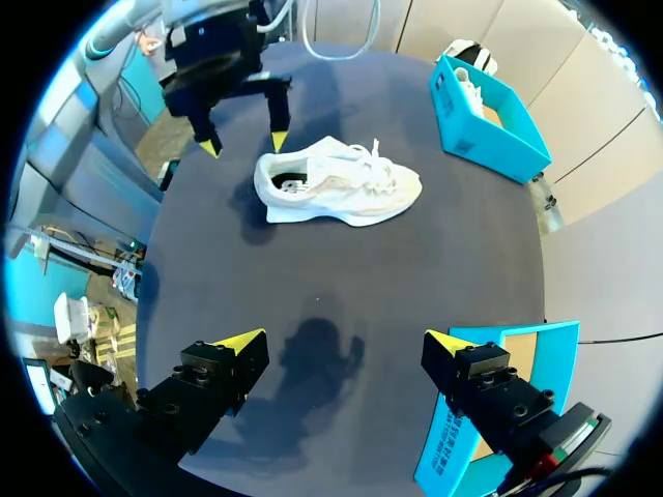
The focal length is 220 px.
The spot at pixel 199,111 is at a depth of 0.159 metres.
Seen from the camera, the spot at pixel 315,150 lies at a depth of 0.312 metres.
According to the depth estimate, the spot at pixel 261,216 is 0.375 metres from the camera.
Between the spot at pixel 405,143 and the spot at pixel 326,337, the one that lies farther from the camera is the spot at pixel 405,143.
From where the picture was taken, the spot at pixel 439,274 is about 0.379 metres away.
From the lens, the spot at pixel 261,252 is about 0.359 metres away.
